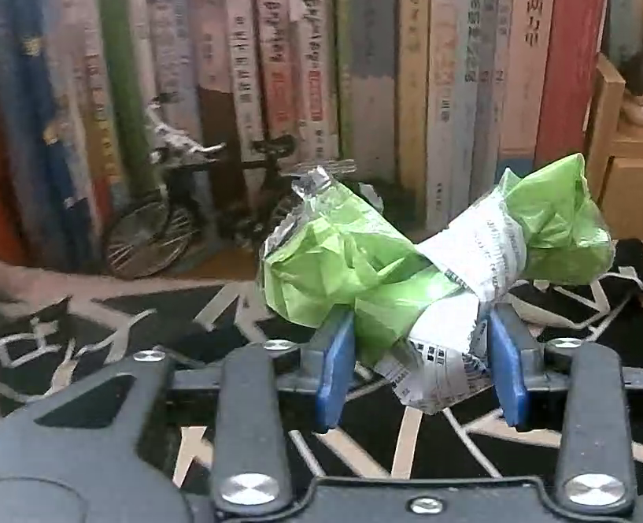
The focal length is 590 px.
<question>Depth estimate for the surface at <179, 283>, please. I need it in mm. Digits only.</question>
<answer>355</answer>
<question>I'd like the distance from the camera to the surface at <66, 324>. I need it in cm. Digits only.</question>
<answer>31.8</answer>
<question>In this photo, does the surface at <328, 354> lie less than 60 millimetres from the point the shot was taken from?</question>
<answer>no</answer>
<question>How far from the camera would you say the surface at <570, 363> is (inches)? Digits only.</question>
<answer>3.8</answer>
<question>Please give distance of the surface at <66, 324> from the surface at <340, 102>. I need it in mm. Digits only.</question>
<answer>208</answer>
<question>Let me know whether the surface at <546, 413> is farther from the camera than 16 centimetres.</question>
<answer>no</answer>
